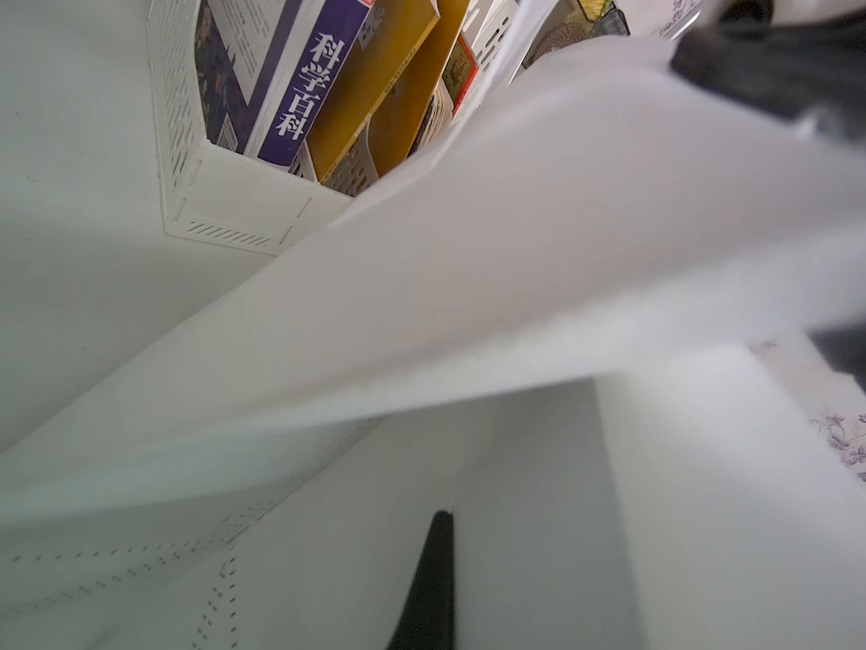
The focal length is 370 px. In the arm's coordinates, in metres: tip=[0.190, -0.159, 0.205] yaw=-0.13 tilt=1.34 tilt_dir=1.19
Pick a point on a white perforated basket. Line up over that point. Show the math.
White perforated basket: at (233, 201)
Spot straight below the gripper: (194, 611)
Error right in the picture: about -0.092 m (as if seen from straight overhead; perspective puts the point's pixel right of the landing spot)
Error up in the picture: about 0.227 m
Picture right, in the arm's axes = (cos(yaw), sin(yaw)) = (cos(-0.13), sin(-0.13)) = (0.992, -0.130)
Picture up, in the arm's axes = (-sin(yaw), cos(yaw)) = (0.130, 0.992)
Move = error right * picture right + error up * picture up = -0.092 * (0.992, -0.130) + 0.227 * (0.130, 0.992) = (-0.062, 0.237) m
New position = tip + move = (0.190, -0.159) + (-0.062, 0.237) = (0.128, 0.078) m
Distance to move = sqrt((-0.062)^2 + 0.237^2) = 0.245 m
Lined up before the move (within 0.02 m)? 0.245 >= 0.02, so no
